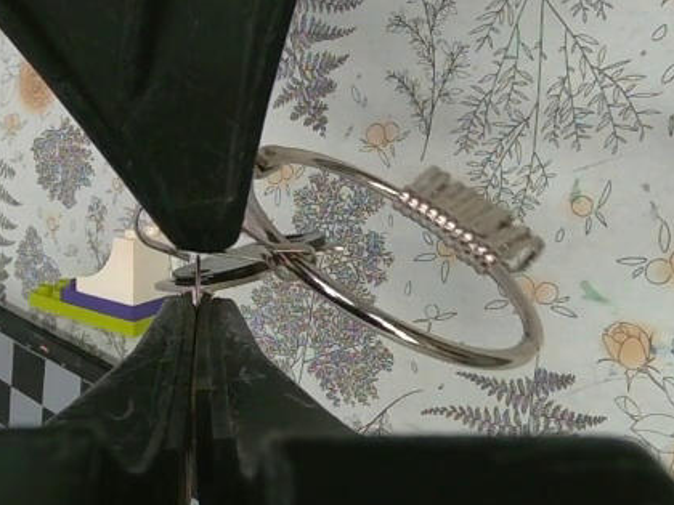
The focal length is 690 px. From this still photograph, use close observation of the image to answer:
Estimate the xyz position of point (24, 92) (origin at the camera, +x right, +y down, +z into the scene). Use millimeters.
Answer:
(-214, -110, 442)

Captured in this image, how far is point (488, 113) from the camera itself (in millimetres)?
306

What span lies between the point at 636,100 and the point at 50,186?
348mm

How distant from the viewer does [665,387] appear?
29.4cm

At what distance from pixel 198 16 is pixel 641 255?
0.231 m

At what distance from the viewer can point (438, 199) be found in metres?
0.314

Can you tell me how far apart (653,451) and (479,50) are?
17.6cm

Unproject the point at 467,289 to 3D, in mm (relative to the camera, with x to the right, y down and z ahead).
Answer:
(56, 16, 323)

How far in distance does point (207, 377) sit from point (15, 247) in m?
0.438

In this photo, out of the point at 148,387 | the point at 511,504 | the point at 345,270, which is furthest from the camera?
the point at 345,270

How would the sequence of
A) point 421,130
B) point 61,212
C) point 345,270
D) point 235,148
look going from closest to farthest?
point 235,148 → point 421,130 → point 345,270 → point 61,212

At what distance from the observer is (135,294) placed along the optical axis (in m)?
0.381

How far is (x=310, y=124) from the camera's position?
1.135 ft

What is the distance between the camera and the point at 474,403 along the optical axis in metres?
0.331

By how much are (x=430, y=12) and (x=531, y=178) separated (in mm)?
85

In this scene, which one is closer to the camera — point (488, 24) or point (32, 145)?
point (488, 24)

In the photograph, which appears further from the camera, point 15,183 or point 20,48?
point 15,183

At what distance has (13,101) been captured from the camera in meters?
0.450

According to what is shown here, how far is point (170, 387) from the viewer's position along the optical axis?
0.288 feet

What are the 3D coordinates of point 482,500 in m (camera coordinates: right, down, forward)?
(0.006, 0.011, 0.033)

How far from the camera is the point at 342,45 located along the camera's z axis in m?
0.331

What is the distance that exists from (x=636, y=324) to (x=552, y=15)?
0.127 m

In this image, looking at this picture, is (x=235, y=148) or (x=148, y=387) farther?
(x=235, y=148)
